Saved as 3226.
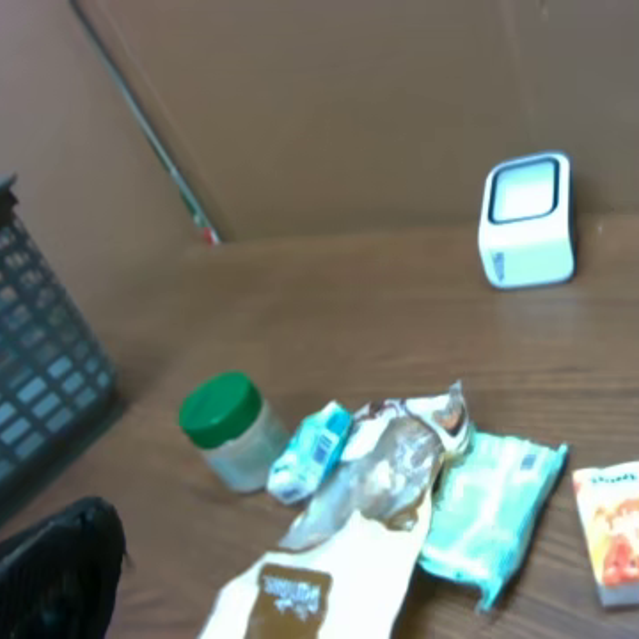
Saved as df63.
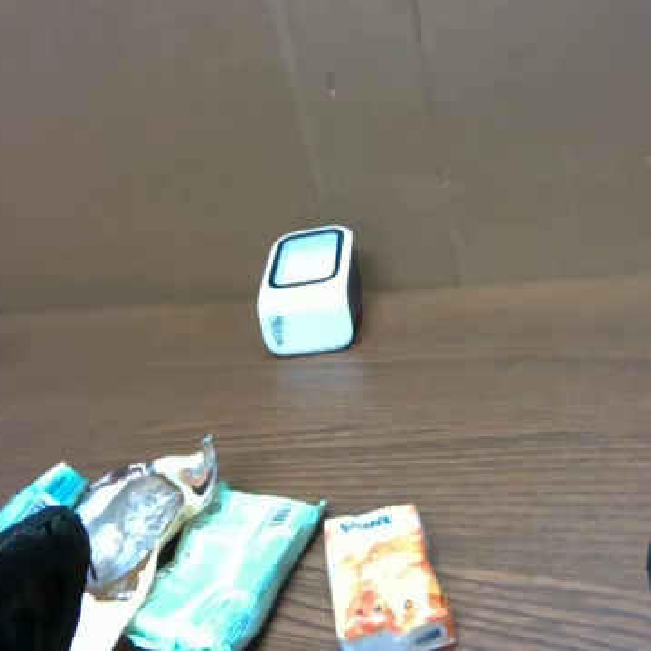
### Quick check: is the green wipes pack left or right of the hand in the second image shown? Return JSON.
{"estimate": "left"}

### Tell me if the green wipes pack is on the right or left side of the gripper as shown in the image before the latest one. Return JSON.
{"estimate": "right"}

